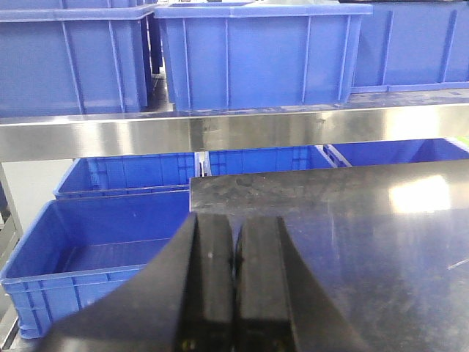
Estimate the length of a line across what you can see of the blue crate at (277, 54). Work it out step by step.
Actual size ≈ 32.9 cm
Opposite edges: (164, 57), (356, 52)
Size in the image = √((356 − 164)² + (57 − 52)²) = 192 px
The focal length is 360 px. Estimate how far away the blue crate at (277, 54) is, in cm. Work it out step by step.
Distance = focal length × actual size / size in the image = 360 × 32.9 / 192 = 61.7 cm
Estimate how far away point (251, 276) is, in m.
0.086
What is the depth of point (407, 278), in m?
0.379
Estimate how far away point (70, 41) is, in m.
0.541
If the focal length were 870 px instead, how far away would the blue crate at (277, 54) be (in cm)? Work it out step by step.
Distance = focal length × actual size / size in the image = 870 × 32.9 / 192 = 149.1 cm
